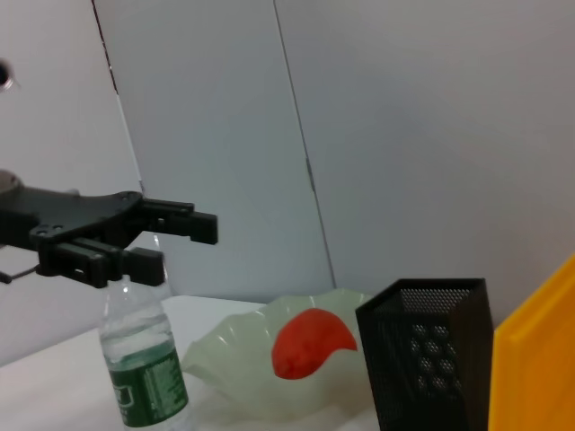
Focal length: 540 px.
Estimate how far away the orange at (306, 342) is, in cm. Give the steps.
Actual span ≈ 7.7 cm
Edge pixels: (272, 361), (344, 323)
Span in the image = √((344 − 272)² + (361 − 323)²) = 81 px
Depth = focal length × actual span / span in the image = 540 × 7.7 / 81 = 51.3 cm
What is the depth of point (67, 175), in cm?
92.2
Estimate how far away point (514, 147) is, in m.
0.540
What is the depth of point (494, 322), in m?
0.603
